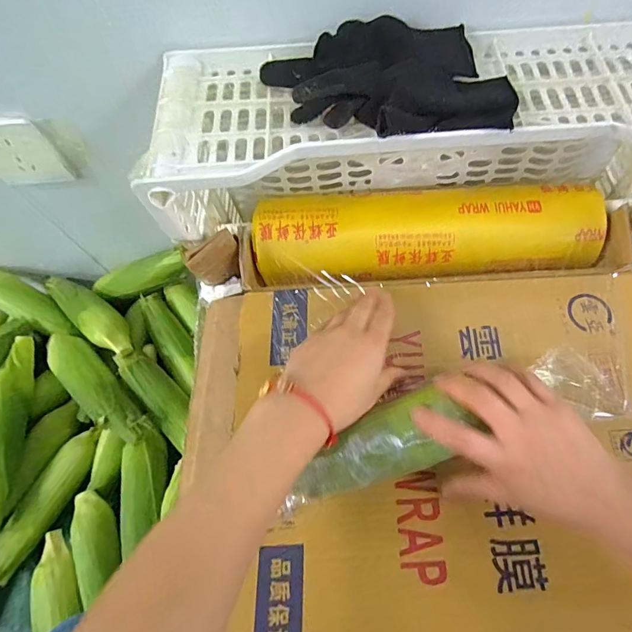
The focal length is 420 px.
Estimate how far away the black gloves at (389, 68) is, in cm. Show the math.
Edges: (260, 68), (517, 107)
True span ≈ 22.4 cm
Span in the image = √((517 - 260)² + (107 - 68)²) = 260 px
Distance from the camera = focal length · true span / span in the image = 420 · 22.4 / 260 = 36.2 cm
